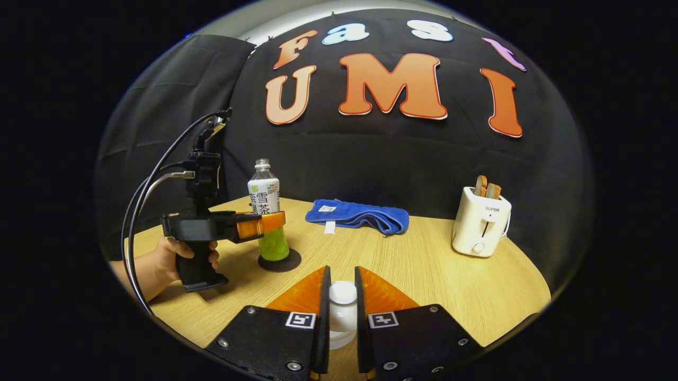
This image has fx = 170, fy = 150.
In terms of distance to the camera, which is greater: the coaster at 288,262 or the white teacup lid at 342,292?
the coaster
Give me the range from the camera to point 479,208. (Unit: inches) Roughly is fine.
Its depth is about 11 in.
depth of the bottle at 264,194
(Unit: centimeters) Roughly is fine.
Estimated at 25 cm.
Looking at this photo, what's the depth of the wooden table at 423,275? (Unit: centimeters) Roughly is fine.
Depth: 27 cm.
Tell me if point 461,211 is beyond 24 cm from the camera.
yes
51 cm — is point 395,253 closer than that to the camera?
yes
